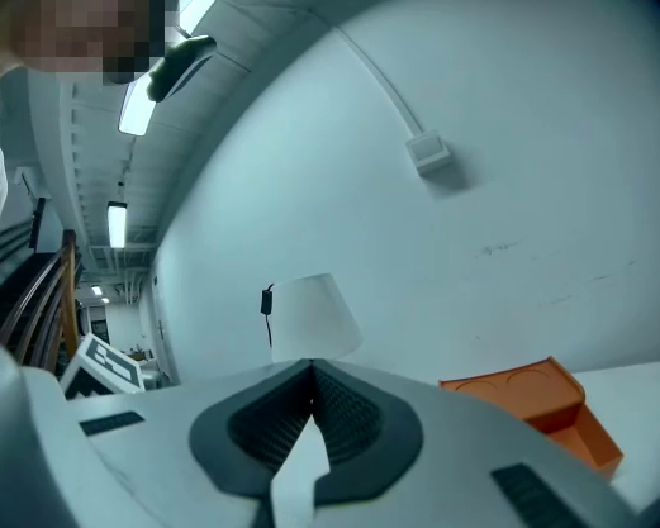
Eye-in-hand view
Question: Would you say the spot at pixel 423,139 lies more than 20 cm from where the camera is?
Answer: Yes

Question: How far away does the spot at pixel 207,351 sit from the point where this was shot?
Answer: Approx. 117.4 cm

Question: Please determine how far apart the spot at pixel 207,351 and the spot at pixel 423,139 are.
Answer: Approx. 166.3 cm

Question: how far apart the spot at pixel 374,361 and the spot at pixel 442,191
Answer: Approx. 48.3 cm

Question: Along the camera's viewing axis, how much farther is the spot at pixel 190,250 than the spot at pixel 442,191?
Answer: Approx. 83.6 cm

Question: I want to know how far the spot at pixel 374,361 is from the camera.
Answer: Approx. 51.7 cm

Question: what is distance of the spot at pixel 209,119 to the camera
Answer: Approx. 112.2 cm

